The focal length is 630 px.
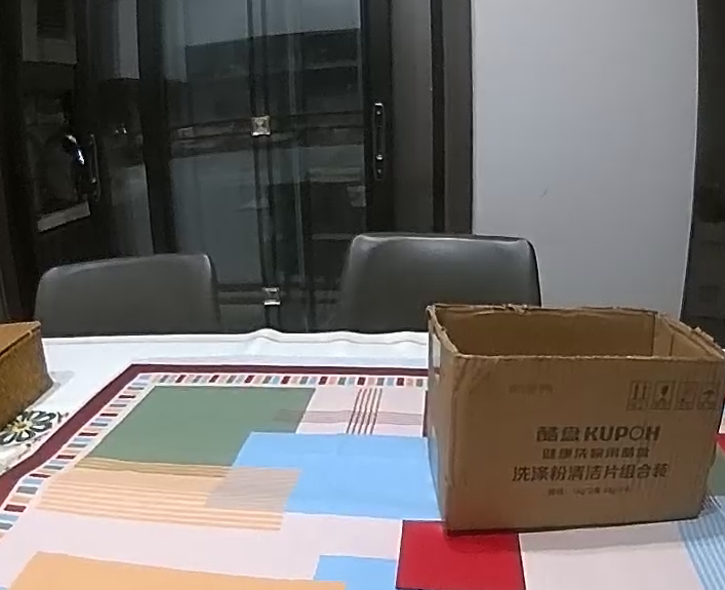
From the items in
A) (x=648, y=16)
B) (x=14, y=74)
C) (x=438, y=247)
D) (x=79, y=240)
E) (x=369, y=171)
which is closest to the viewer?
(x=438, y=247)

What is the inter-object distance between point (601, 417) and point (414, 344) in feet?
1.616

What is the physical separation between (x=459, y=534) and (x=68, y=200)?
7.305 ft

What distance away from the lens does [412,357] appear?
87.8 centimetres

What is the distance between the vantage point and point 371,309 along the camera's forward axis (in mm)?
1205

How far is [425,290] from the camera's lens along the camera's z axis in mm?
1195

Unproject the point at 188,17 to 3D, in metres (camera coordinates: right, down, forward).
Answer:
(-0.501, -0.844, 1.705)

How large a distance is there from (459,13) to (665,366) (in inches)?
51.84

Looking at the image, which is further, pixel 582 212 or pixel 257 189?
pixel 257 189

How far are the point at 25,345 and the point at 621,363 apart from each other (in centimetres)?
72.2

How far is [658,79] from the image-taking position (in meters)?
1.452

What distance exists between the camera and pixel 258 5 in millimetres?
1671

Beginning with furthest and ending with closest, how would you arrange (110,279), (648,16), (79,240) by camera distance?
1. (79,240)
2. (648,16)
3. (110,279)

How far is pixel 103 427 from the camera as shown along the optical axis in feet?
2.270

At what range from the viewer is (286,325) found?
1927 millimetres

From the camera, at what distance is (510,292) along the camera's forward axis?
1.167 meters

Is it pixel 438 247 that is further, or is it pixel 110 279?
pixel 438 247

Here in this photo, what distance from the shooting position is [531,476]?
0.462 m

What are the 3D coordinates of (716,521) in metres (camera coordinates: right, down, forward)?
(0.316, 0.185, 0.469)

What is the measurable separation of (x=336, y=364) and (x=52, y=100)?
6.154 feet

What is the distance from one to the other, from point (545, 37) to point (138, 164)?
1.235 metres

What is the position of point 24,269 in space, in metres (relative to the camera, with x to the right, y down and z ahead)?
(-1.203, -0.143, 2.043)

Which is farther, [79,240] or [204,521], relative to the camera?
[79,240]
